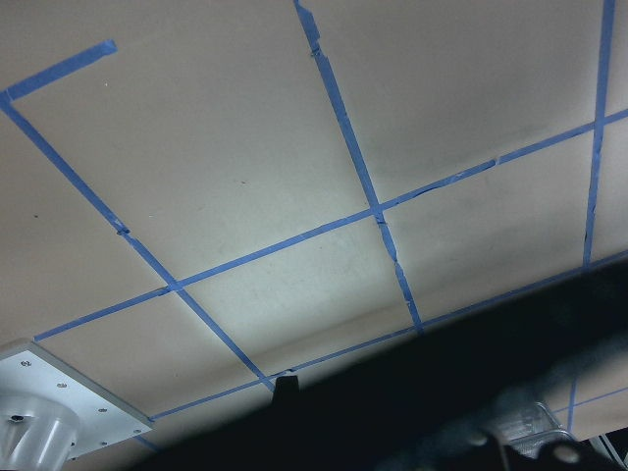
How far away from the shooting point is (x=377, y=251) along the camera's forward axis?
528 millimetres

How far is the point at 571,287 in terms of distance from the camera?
0.64 meters

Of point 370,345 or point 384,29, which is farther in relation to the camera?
point 370,345

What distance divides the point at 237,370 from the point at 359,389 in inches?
21.04

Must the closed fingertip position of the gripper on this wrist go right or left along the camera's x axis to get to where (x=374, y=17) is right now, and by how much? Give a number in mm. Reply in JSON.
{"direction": "right", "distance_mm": 32}

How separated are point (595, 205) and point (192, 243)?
46.3 centimetres

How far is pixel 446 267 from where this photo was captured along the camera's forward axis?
56.8 centimetres

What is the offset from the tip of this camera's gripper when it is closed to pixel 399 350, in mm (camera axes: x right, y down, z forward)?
(112, 112, 520)

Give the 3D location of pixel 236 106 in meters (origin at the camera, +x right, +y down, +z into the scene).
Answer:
(-0.067, -0.110, 0.382)

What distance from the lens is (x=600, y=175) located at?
503mm

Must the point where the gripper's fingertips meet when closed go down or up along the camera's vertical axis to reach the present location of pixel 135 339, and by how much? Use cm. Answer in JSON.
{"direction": "down", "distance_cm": 6.8}

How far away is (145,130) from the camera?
0.38 m

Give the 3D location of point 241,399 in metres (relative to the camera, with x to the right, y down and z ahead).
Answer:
(-0.115, 0.250, 0.700)

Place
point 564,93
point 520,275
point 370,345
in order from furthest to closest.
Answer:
point 370,345, point 520,275, point 564,93

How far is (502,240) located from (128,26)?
1.488ft

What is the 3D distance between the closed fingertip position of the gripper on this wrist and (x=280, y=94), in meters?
0.29

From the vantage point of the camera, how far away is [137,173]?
409 mm

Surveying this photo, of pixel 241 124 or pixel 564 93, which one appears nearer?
pixel 241 124

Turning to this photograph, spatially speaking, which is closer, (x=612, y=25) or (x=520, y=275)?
(x=612, y=25)

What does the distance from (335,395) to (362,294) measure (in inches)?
17.41

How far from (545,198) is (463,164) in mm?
124

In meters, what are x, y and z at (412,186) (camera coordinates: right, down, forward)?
(0.099, -0.052, 0.472)

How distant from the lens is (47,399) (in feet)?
1.96

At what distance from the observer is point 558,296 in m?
0.65

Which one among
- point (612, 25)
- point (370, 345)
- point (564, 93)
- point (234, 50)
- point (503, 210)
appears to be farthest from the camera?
point (370, 345)

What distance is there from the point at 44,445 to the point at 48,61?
0.49 m

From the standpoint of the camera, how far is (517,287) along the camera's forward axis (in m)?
0.62
